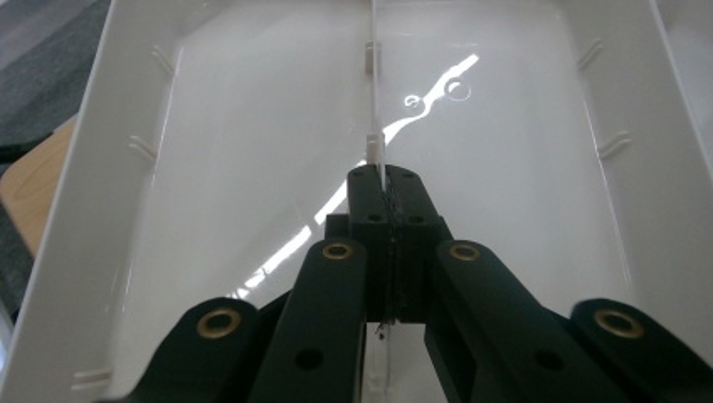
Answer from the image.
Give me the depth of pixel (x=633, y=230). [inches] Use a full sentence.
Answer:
Pixel (x=633, y=230) appears at a camera distance of 6.3 in.
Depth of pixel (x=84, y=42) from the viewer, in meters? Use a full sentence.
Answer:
The camera is separated from pixel (x=84, y=42) by 1.254 m.
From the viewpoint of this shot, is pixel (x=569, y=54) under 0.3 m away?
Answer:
yes
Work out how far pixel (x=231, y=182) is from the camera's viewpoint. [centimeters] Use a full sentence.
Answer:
Pixel (x=231, y=182) appears at a camera distance of 18.4 cm.
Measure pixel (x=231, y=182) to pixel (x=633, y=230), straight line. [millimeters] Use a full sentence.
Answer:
The distance of pixel (x=231, y=182) from pixel (x=633, y=230) is about 189 mm.
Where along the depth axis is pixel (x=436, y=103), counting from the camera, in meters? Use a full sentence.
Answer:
Pixel (x=436, y=103) has a depth from the camera of 0.190 m.
